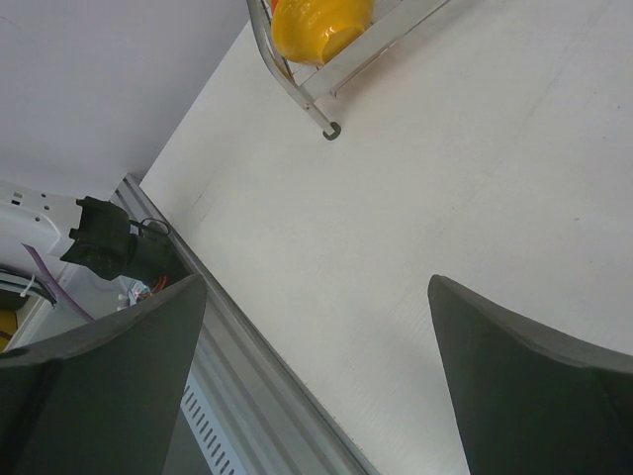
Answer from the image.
- How much more must the gripper move forward for its fingers to be level with the yellow bowl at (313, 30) (centimetres)? Number only.
= 33.4
- lateral offset of the yellow bowl from the gripper fingers (centimetres)?
= left 0.4
